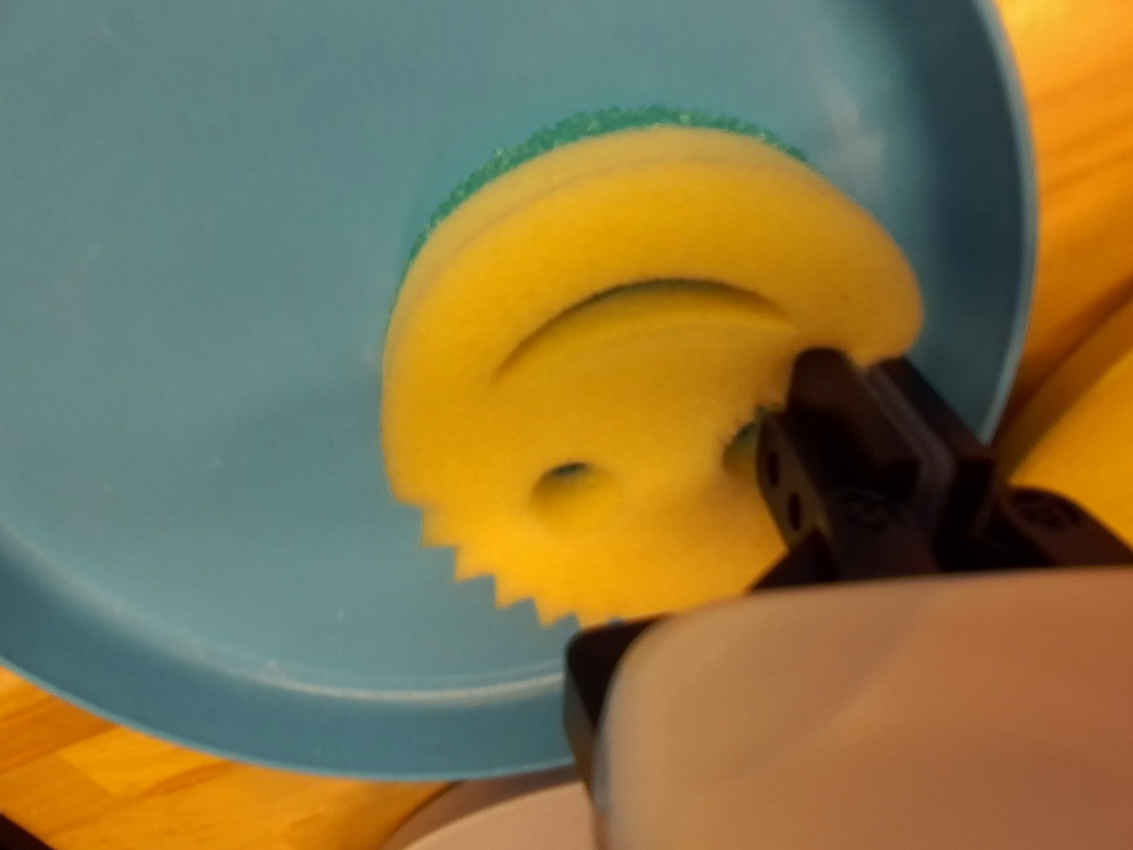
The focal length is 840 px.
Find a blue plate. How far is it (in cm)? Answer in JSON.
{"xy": [103, 193], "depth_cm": 16.4}
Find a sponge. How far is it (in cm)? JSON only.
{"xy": [649, 258], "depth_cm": 13.8}
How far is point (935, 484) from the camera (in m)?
0.12
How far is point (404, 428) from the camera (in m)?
0.16
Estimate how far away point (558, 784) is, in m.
0.24
